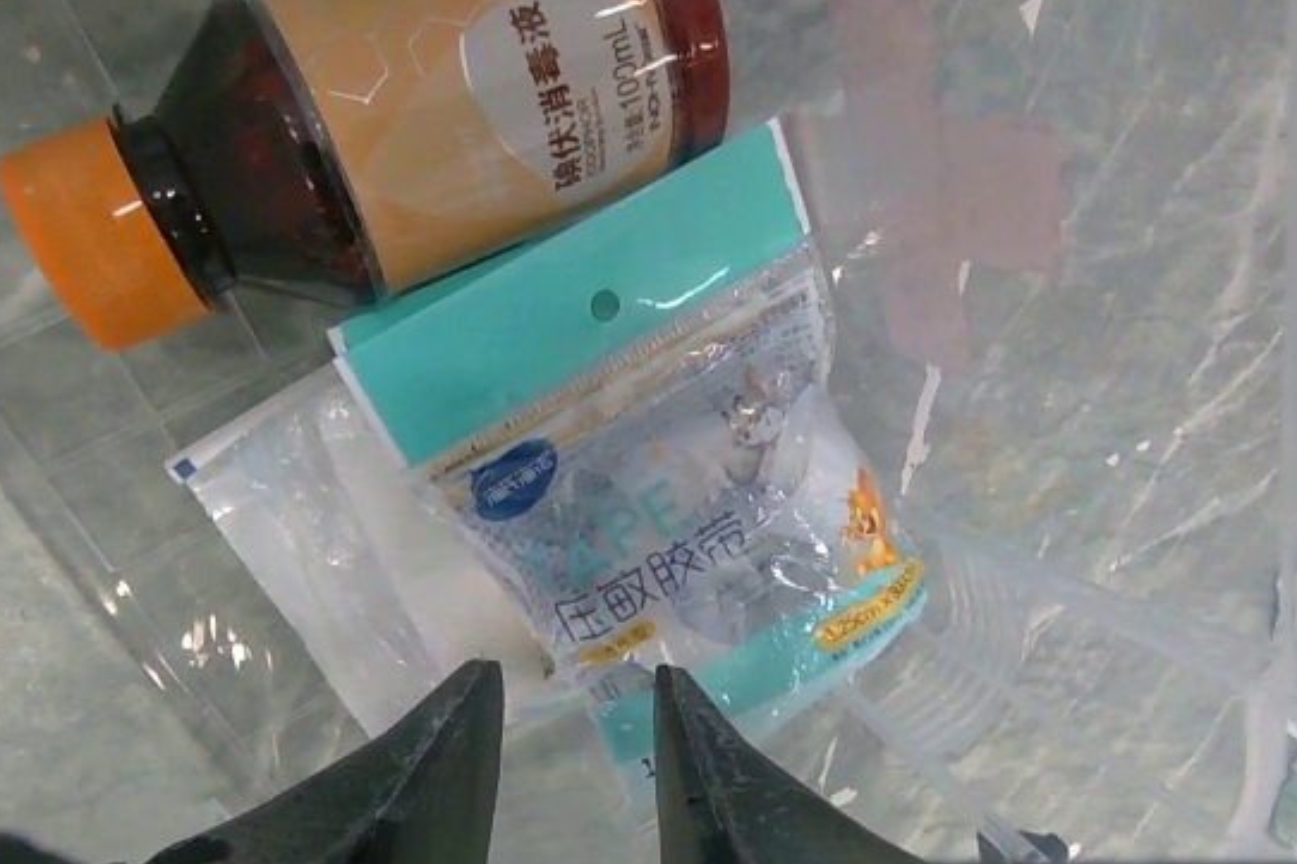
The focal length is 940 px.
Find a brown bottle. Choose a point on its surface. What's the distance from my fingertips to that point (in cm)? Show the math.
Where the fingertips would meet: at (622, 689), depth ≈ 14.9 cm
Brown bottle: at (343, 144), depth ≈ 12.1 cm
Ahead = object depth - fingertip depth = 12.1 - 14.9 = -2.8 cm
Right of the fingertips ≈ -3.6 cm
Down from the fingertips ≈ -7.4 cm
Straight-line distance = √(ahead² + right² + down²) = √((-2.8)² + (-3.6)² + (-7.4)²) = 8.7 cm
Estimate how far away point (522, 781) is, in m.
0.226
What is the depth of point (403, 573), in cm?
18.6
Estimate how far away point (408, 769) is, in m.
0.097
